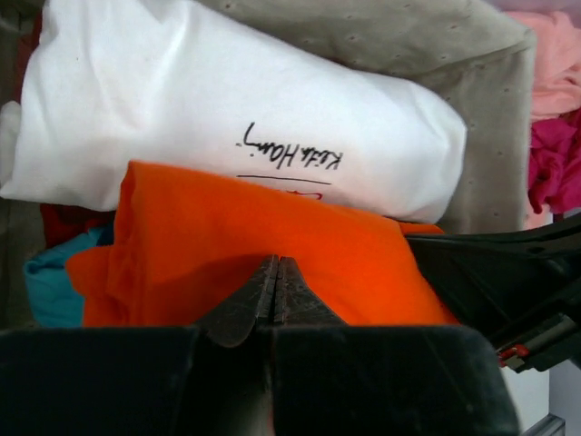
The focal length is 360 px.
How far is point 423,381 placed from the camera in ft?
0.101

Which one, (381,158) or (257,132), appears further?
(381,158)

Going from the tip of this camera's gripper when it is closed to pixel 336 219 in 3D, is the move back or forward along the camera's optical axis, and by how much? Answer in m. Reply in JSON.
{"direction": "forward", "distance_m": 0.033}

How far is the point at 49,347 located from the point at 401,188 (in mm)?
237

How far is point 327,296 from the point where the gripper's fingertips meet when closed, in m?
0.034

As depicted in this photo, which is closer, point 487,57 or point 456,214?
point 487,57

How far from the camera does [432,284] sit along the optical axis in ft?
0.774

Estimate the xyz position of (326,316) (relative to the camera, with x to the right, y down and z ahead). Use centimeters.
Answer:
(0.8, 2.2, 8.2)

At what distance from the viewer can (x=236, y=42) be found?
18.4 centimetres

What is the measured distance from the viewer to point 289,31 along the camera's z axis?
23.5 cm

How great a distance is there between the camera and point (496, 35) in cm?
24.1

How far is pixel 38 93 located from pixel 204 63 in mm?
73

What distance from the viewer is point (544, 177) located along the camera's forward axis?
0.563m

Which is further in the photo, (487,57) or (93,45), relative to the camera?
(487,57)

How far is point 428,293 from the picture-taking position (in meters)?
0.226

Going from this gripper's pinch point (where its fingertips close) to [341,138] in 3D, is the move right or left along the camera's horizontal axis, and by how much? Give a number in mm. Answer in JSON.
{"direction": "right", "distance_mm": 35}

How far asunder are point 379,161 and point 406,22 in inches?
3.63

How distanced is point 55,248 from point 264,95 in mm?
157

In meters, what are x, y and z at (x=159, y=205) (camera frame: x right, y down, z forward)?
(-0.051, -0.007, 0.134)

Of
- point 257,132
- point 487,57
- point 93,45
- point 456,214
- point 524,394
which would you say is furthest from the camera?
point 524,394

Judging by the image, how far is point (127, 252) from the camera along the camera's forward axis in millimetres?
141

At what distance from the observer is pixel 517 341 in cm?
20.5

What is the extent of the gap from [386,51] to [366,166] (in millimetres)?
103

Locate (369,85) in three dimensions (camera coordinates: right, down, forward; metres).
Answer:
(0.048, -0.086, 0.223)

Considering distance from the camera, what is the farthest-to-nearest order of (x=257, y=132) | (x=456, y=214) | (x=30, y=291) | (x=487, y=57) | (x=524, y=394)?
1. (x=524, y=394)
2. (x=456, y=214)
3. (x=487, y=57)
4. (x=30, y=291)
5. (x=257, y=132)

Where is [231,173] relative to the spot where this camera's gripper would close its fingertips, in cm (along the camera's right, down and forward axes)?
(-2.7, -4.3, 3.7)

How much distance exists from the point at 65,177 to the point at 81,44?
56mm
